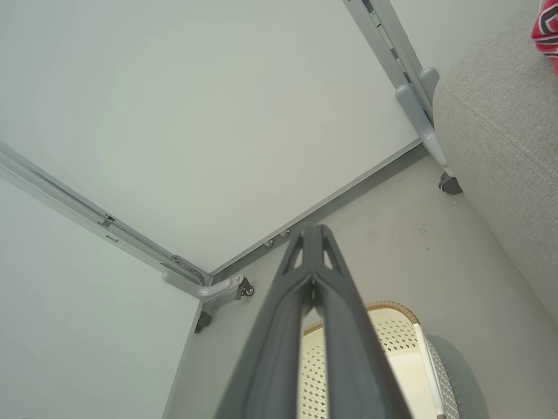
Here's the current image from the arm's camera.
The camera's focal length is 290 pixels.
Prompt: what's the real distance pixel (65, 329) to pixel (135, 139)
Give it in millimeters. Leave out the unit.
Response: 523

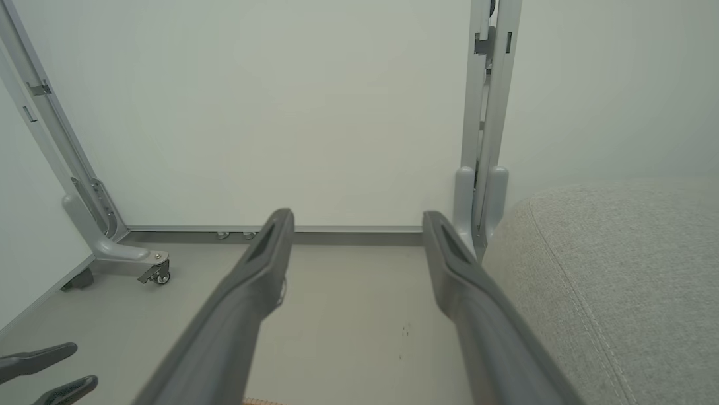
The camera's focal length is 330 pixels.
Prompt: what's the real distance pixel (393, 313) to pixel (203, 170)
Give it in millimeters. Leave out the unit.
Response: 568

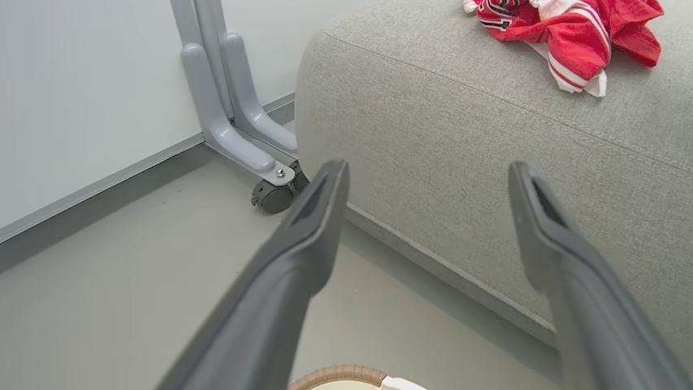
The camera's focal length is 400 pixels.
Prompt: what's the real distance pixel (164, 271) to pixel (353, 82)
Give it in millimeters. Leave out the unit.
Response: 399

